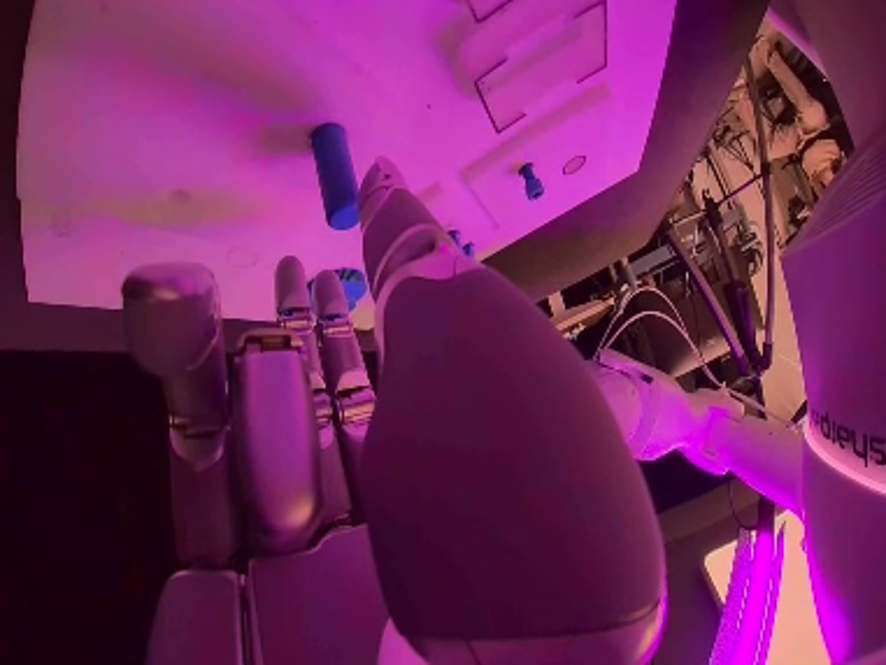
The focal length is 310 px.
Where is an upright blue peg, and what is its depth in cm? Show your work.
Pixel: (336, 177)
Edge pixels: (325, 123), (347, 228)
Apparent size = √((347 - 325)² + (228 - 123)²) = 107 px
Actual size ≈ 4.3 cm
Distance from the camera = focal length × actual size / apparent size = 310 × 4.3 / 107 = 12.5 cm
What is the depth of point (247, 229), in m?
0.172
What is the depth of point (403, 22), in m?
0.100
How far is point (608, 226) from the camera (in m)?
0.415
